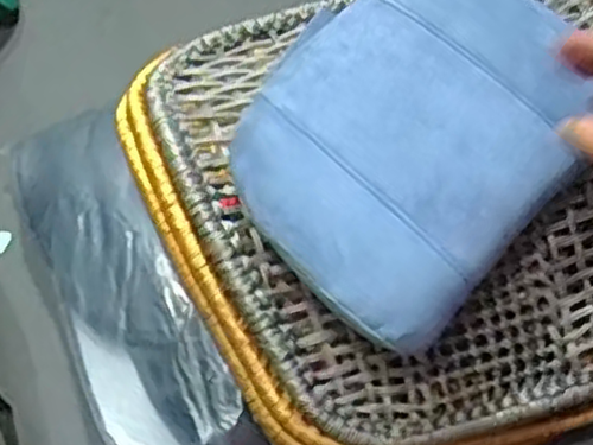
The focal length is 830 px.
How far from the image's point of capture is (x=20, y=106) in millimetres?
1000

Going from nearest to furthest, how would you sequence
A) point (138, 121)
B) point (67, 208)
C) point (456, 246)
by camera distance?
point (456, 246) → point (138, 121) → point (67, 208)

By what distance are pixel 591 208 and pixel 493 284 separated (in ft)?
0.32

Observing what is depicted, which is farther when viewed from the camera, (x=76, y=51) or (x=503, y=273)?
(x=76, y=51)

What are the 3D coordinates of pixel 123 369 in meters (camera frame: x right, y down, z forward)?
(-0.152, 0.131, 0.757)

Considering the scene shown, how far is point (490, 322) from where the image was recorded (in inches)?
25.19

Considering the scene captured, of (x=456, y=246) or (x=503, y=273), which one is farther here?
(x=503, y=273)

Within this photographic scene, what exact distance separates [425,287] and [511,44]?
0.624ft

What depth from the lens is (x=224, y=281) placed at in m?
0.63

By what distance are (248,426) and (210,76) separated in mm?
304

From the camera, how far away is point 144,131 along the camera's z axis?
693mm

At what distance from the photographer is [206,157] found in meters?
0.67

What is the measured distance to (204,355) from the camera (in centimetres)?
72.3

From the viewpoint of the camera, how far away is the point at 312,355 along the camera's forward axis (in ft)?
2.11

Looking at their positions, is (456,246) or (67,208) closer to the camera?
(456,246)

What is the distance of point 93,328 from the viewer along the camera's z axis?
0.78 metres

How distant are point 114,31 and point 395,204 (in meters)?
0.58

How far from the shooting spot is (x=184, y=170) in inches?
25.29

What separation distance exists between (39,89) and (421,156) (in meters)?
0.59

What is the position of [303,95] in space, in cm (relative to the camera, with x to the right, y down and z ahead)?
(0.6, -9.3, 61.0)

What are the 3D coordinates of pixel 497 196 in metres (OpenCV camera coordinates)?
(0.139, -0.018, 0.563)

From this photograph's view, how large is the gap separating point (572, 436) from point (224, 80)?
0.43 m

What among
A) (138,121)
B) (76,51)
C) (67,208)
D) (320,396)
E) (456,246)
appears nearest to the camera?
(456,246)
